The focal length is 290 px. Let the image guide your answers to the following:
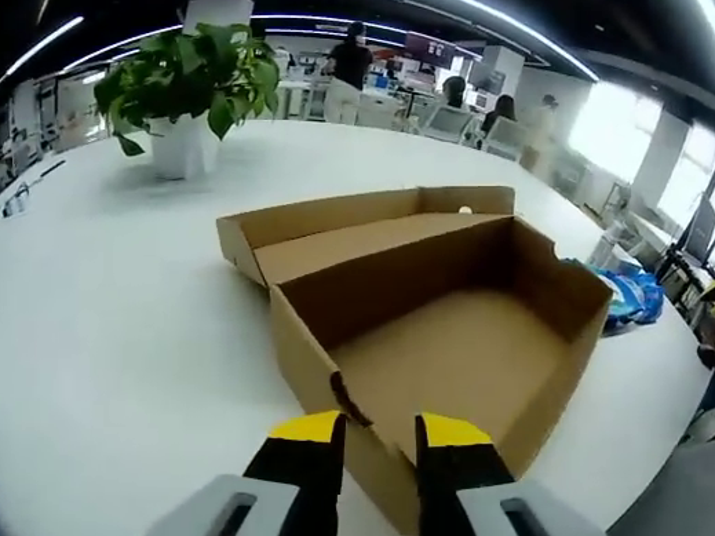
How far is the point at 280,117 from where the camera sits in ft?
8.876

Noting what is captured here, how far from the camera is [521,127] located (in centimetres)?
231.4

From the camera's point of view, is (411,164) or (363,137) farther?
(363,137)

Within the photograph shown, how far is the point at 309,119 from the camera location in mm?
2685

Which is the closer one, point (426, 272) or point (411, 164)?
point (426, 272)

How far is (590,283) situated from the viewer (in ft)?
0.770

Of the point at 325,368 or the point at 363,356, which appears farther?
the point at 363,356

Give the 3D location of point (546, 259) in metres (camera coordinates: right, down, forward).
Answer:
(0.211, -0.011, 0.278)

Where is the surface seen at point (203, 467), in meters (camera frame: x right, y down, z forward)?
(-0.106, 0.130, 0.139)

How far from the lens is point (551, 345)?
0.841 ft

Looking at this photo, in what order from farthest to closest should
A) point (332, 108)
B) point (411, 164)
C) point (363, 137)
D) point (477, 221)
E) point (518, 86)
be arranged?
point (518, 86) → point (332, 108) → point (363, 137) → point (411, 164) → point (477, 221)

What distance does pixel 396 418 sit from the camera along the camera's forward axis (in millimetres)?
181

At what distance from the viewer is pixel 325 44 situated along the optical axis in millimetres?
4455

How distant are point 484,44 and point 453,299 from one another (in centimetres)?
611.8

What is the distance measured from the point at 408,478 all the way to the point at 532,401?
15.9 centimetres

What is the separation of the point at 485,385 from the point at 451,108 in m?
2.465

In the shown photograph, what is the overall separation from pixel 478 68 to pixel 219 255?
366.0cm

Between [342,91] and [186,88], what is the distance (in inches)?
94.27

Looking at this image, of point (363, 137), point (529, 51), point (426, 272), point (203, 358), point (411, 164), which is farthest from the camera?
point (529, 51)

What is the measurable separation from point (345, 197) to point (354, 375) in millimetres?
207

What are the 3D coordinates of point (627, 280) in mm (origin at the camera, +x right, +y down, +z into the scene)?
(492, 17, 360)

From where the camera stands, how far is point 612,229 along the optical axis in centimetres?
36.5

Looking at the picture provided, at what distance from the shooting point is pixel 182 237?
32.4 centimetres
